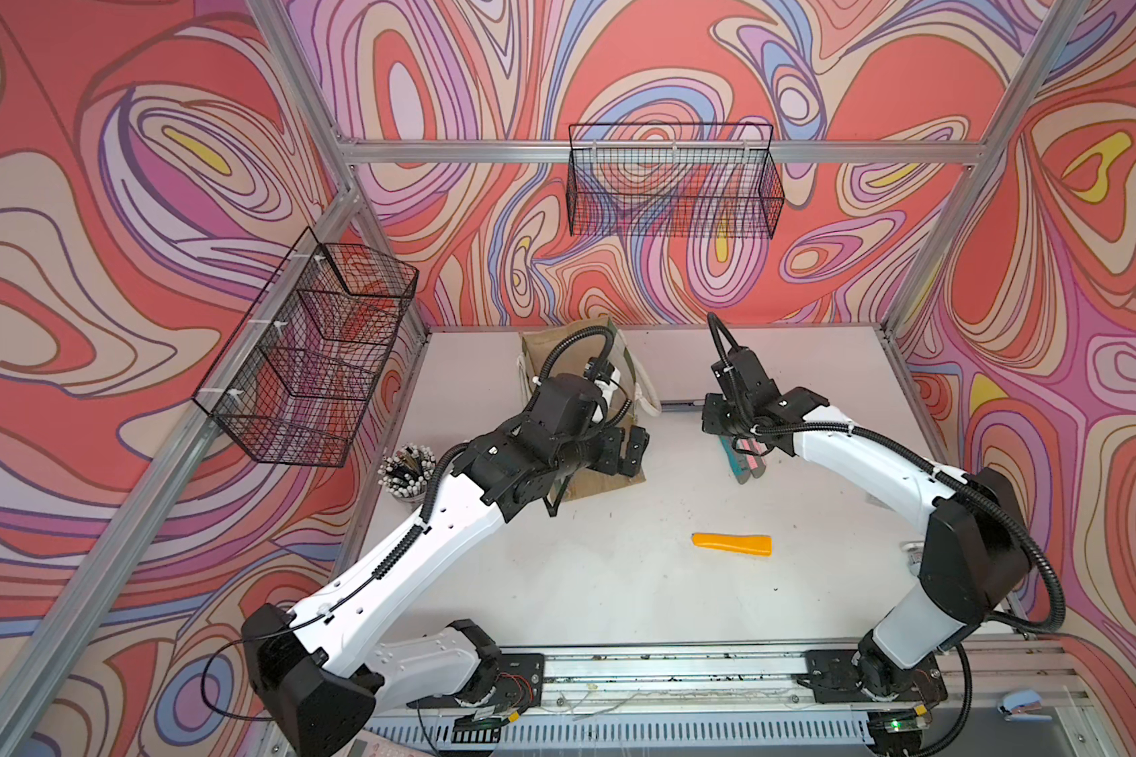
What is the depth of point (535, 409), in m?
0.54
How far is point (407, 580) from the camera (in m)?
0.42
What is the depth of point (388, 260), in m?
0.85
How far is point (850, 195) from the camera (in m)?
1.00
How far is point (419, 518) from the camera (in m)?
0.46
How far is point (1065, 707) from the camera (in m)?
0.73
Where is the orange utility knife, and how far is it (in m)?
(740, 544), 0.881 m
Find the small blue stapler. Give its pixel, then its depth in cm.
(1027, 702), 71.4 cm
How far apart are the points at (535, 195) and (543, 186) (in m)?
0.03
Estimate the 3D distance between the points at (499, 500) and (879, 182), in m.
0.95
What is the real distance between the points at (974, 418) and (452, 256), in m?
1.15
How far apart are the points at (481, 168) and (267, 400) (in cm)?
55.3
